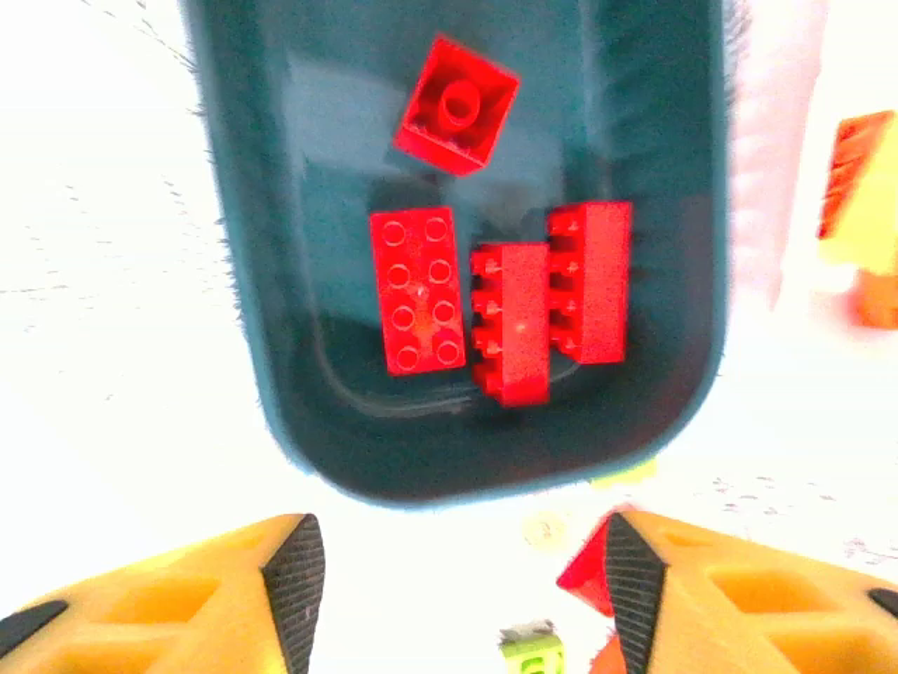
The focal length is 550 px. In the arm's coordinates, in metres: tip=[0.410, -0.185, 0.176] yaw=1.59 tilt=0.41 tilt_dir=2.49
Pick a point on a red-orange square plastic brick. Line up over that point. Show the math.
Red-orange square plastic brick: pixel (463, 97)
Where the gripper would land: (373, 374)
Error right in the image ≈ 0.031 m
Error up in the image ≈ 0.102 m
Image right, in the arm's axes = (cos(yaw), sin(yaw)) = (cos(1.59), sin(1.59)) = (-0.019, 1.000)
Image up, in the arm's axes = (-sin(yaw), cos(yaw)) = (-1.000, -0.019)
Move = error right × image right + error up × image up = 0.031 × (-0.019, 1.000) + 0.102 × (-1.000, -0.019) = (-0.103, 0.029) m
Goal = tip + move = (0.410, -0.185) + (-0.103, 0.029) = (0.307, -0.156) m
Distance to move = √((-0.103)² + 0.029²) = 0.107 m
Already lined up (within 0.02 m)? 0.107 ≥ 0.02, so no
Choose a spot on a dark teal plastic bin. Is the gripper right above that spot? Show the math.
Dark teal plastic bin: pixel (619, 118)
Where the gripper would land: (373, 374)
Error right in the image ≈ 0.105 m
Error up in the image ≈ 0.105 m
Image right, in the arm's axes = (cos(yaw), sin(yaw)) = (cos(1.59), sin(1.59)) = (-0.019, 1.000)
Image up, in the arm's axes = (-sin(yaw), cos(yaw)) = (-1.000, -0.019)
Move = error right × image right + error up × image up = 0.105 × (-0.019, 1.000) + 0.105 × (-1.000, -0.019) = (-0.107, 0.103) m
Goal = tip + move = (0.410, -0.185) + (-0.107, 0.103) = (0.303, -0.082) m
Distance to move = √((-0.107)² + 0.103²) = 0.149 m
Lined up (within 0.02 m)? 0.149 ≥ 0.02, so no
